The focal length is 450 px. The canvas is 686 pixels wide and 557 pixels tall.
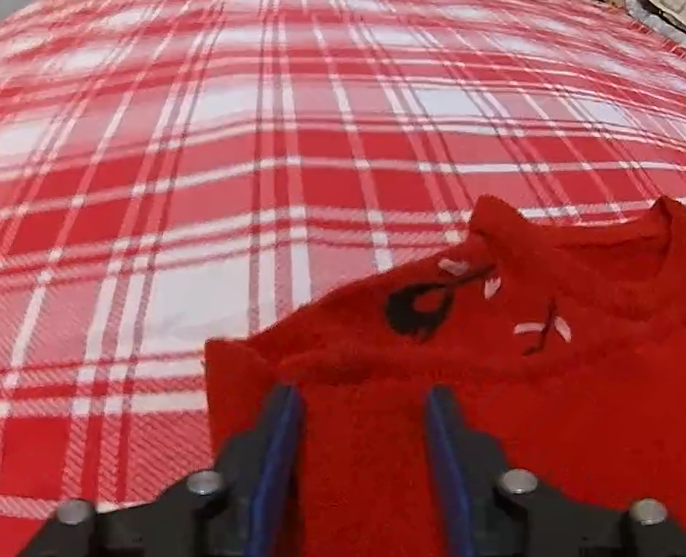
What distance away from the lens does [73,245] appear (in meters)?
0.19

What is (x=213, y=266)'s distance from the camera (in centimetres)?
18.7

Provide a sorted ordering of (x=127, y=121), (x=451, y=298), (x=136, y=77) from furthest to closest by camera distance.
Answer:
(x=136, y=77) → (x=127, y=121) → (x=451, y=298)

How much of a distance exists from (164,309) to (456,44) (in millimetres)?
411

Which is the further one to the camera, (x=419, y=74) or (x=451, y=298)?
(x=419, y=74)

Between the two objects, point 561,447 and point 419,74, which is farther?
point 419,74

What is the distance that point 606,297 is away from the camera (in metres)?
0.19

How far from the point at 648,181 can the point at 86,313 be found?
0.36m

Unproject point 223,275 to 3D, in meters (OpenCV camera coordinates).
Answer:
(-0.050, -0.001, 0.183)

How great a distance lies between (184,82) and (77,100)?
3.64 inches

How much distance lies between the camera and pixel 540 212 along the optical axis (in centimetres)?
23.1

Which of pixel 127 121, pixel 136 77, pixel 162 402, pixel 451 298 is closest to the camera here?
pixel 162 402

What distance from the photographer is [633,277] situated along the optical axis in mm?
199

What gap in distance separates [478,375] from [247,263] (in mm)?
105

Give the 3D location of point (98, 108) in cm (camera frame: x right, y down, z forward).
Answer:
(-18.5, -12.9, 28.3)

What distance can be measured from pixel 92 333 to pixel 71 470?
0.06 metres

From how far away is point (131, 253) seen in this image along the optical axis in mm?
191

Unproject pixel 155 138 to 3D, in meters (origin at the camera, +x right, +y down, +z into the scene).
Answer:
(-0.118, -0.088, 0.253)

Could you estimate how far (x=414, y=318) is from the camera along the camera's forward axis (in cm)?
16.8

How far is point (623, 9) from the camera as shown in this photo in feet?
3.17

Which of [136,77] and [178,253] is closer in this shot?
[178,253]

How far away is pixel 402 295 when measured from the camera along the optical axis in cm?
17.0

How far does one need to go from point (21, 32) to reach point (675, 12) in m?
1.40
